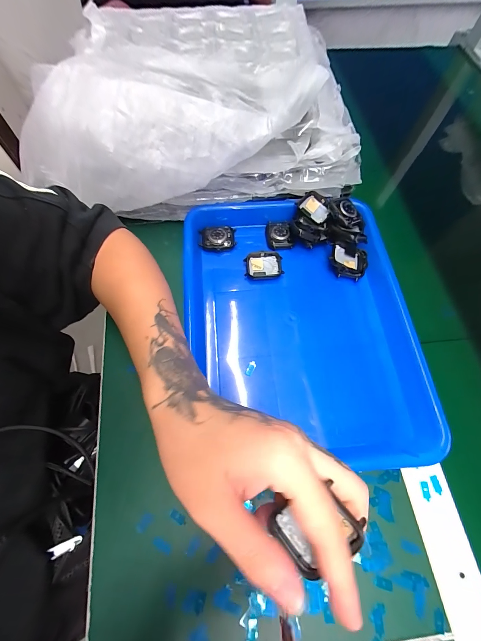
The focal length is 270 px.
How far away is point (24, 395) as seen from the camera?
0.948 ft

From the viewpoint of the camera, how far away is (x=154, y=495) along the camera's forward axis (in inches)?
9.58

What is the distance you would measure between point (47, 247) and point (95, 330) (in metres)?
0.896

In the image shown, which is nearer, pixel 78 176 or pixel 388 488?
pixel 388 488

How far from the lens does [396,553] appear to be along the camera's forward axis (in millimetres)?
225

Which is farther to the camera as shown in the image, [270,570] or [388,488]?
[388,488]

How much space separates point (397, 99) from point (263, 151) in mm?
686

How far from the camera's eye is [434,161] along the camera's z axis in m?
0.801

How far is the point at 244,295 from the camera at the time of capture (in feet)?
1.173

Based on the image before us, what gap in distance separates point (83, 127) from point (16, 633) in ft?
1.669

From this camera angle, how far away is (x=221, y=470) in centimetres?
12.7

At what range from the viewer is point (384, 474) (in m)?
0.255

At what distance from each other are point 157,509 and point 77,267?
24.2cm

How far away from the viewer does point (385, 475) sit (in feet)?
0.833

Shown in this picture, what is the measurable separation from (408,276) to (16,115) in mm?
1617

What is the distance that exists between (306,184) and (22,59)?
1.323 m

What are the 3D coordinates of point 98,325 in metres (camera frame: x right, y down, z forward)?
(-0.551, 0.030, 1.021)

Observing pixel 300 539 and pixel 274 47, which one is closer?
pixel 300 539

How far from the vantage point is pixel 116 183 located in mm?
323

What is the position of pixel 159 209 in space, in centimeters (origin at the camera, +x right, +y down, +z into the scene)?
(-11.2, -14.7, 37.7)

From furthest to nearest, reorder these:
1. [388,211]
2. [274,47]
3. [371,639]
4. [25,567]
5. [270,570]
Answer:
[388,211] > [274,47] > [25,567] > [371,639] > [270,570]

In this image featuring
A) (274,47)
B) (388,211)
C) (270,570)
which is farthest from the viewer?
(388,211)

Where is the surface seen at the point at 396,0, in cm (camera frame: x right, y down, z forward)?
(47.4, -96.4, 91.8)
